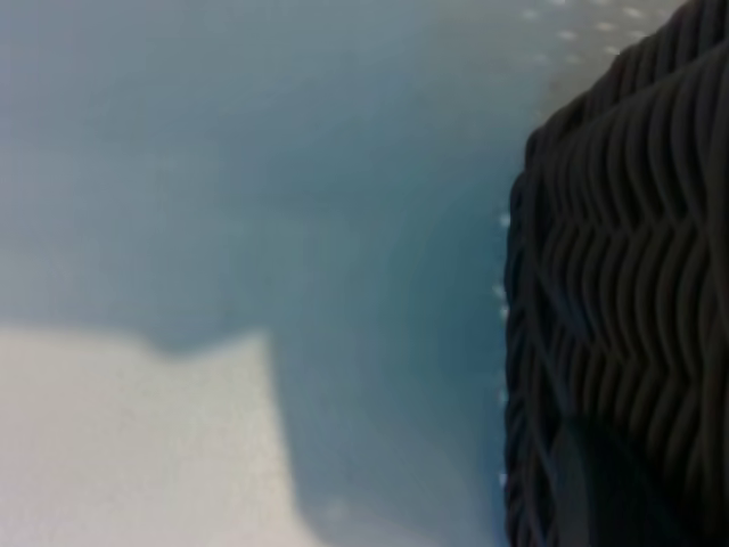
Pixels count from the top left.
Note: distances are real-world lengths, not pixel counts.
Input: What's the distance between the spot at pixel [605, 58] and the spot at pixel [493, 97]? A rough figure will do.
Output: 4 centimeters
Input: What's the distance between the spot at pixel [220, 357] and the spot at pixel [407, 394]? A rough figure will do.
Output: 5 centimeters
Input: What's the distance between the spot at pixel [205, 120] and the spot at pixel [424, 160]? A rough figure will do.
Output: 5 centimeters
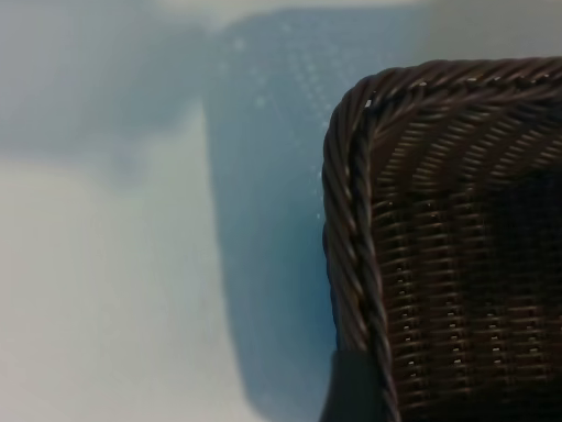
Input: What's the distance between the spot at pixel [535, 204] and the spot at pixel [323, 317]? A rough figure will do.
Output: 14 centimeters
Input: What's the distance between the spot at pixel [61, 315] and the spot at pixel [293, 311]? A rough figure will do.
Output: 11 centimeters
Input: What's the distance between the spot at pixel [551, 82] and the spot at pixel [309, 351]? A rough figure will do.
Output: 17 centimeters
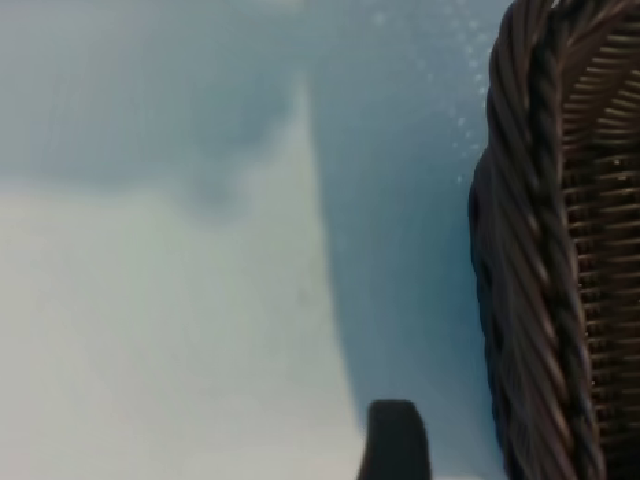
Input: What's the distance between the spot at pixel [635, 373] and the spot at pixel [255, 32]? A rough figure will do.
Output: 20 centimeters
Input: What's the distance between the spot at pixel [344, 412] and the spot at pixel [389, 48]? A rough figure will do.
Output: 14 centimeters
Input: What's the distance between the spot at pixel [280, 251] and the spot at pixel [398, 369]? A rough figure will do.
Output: 6 centimeters
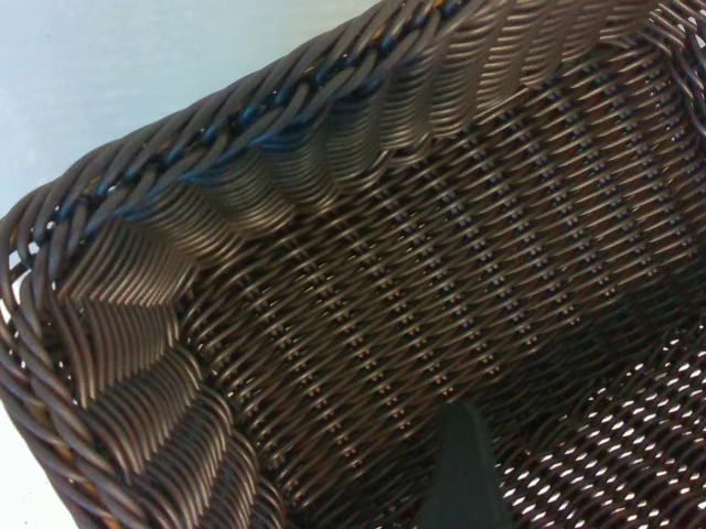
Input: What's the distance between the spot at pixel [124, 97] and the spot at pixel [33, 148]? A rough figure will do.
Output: 4 centimeters
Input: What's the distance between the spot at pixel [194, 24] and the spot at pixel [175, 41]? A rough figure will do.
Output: 1 centimeter
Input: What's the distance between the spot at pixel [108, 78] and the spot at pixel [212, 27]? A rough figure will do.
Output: 5 centimeters
